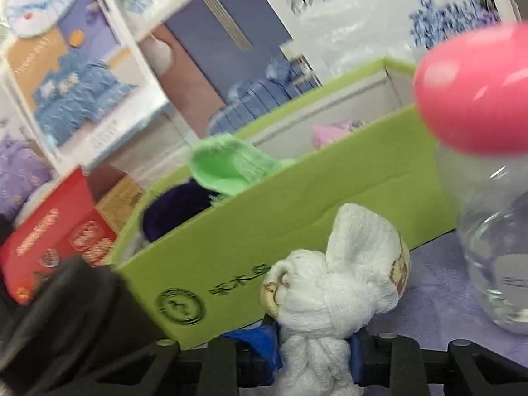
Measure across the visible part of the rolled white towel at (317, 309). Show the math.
True size ≈ 4.0 cm
Endpoints: (262, 287), (362, 327)
Size in pixels = √((362 − 262)² + (327 − 287)²) = 108 px
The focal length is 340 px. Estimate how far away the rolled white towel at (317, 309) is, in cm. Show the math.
Distance = focal length × true size ÷ size in pixels = 340 × 4.0 ÷ 108 = 12.6 cm
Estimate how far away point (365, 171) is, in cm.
17.6
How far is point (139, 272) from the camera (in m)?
0.20
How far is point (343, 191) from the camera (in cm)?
18.2
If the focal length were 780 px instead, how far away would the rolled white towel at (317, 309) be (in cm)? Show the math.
Distance = focal length × true size ÷ size in pixels = 780 × 4.0 ÷ 108 = 28.9 cm
